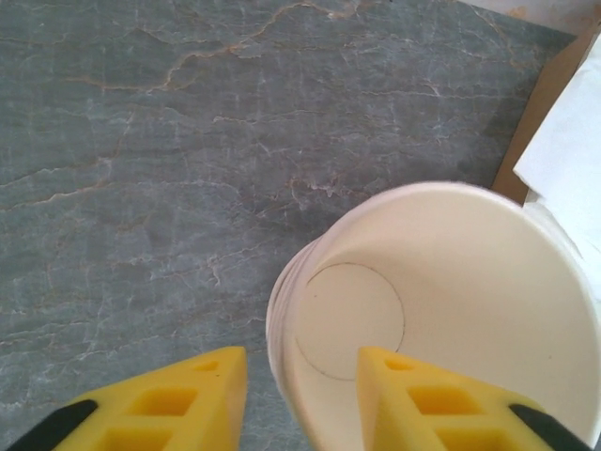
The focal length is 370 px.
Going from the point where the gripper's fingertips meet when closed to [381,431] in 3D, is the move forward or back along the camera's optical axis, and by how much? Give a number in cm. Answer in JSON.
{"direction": "back", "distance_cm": 2.6}

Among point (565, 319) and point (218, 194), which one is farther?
point (218, 194)

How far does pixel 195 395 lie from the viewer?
68 mm

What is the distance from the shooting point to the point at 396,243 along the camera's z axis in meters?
0.158

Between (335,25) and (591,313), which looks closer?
(591,313)

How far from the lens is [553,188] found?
0.811ft

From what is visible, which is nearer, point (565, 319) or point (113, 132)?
point (565, 319)

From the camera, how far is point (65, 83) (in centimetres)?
29.3

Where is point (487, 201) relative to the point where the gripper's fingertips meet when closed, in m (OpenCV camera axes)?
(0.058, -0.042, 0.020)

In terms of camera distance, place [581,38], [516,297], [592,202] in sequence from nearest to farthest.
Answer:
[516,297]
[592,202]
[581,38]

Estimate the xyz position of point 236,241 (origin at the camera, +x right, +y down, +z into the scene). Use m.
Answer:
(-0.046, 0.012, 0.283)

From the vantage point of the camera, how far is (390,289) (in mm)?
201

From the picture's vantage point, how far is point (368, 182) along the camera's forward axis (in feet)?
0.998

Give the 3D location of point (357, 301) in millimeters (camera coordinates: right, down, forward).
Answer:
(34, 42, 207)

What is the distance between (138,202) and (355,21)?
0.248 metres

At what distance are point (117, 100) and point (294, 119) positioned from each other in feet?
0.469

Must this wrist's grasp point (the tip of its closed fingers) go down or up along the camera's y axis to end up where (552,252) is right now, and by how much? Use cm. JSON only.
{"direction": "up", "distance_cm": 2.7}

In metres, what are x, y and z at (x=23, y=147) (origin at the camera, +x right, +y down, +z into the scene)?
(-0.209, -0.060, 0.280)

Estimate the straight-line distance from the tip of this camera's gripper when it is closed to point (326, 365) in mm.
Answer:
120

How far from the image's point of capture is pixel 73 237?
10.68 inches

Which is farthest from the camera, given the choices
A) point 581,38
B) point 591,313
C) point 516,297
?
point 581,38

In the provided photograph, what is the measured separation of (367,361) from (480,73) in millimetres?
344

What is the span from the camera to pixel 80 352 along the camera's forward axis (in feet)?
0.844

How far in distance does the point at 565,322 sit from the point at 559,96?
23.1 cm

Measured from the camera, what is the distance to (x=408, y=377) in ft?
0.240

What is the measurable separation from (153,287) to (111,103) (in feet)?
0.497

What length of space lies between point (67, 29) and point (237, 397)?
0.345m
